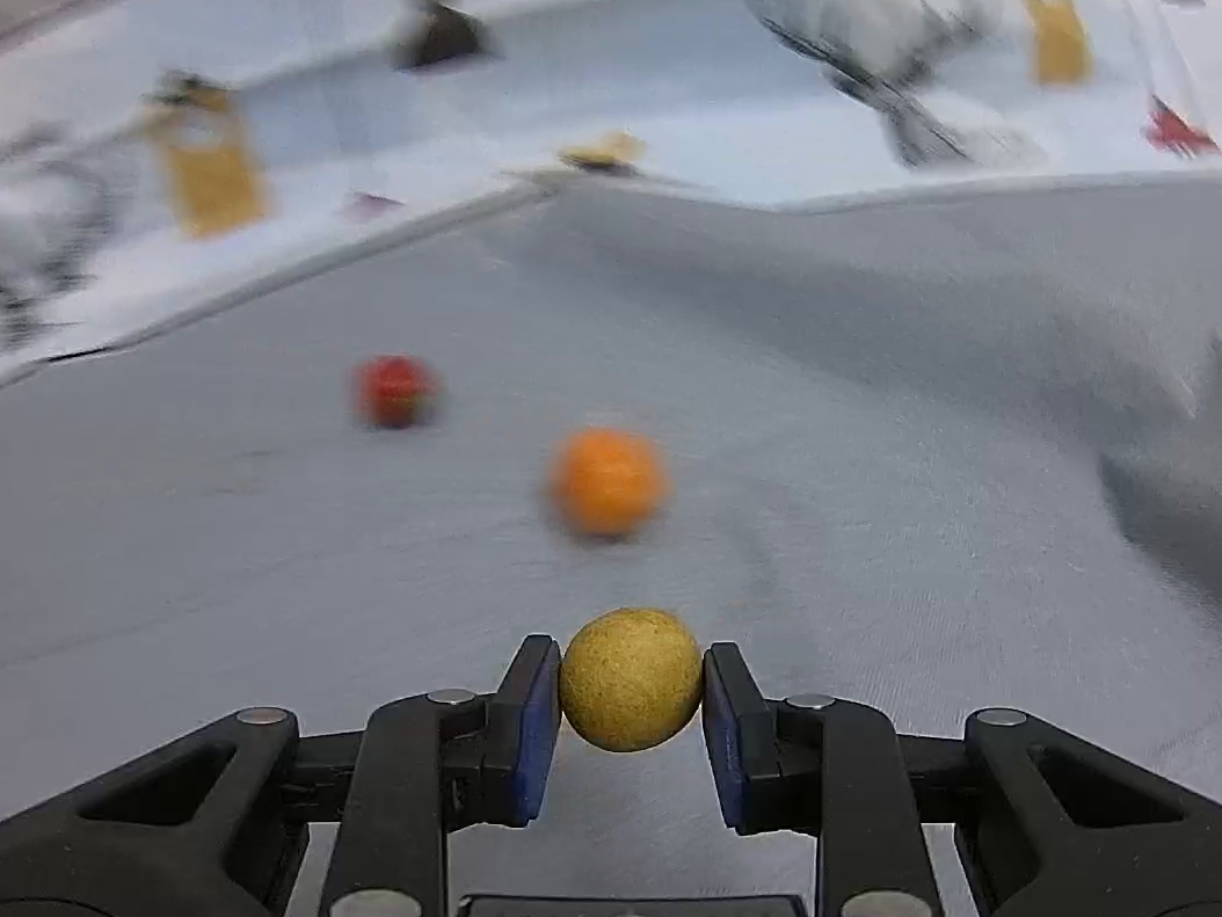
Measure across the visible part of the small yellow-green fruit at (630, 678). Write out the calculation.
Actual span ≈ 2.2 cm
Opposite edges: (630, 609), (630, 750)
Span in the image = 750 - 609 = 141 px
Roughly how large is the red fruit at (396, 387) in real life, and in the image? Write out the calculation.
Actual span ≈ 3.0 cm
Opposite edges: (396, 356), (396, 427)
Span in the image = 427 - 356 = 71 px
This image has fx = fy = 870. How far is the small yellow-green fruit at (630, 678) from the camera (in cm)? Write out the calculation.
Depth = focal length * actual span / span in the image = 870 * 2.2 / 141 = 13.6 cm
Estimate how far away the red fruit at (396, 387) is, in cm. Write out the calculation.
Depth = focal length * actual span / span in the image = 870 * 3.0 / 71 = 36.8 cm
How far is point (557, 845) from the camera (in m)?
0.223
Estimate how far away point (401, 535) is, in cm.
31.5
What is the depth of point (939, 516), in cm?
29.9
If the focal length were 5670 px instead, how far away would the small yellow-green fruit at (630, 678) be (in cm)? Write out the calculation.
Depth = focal length * actual span / span in the image = 5670 * 2.2 / 141 = 88.5 cm
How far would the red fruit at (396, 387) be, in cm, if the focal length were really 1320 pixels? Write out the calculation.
Depth = focal length * actual span / span in the image = 1320 * 3.0 / 71 = 55.8 cm
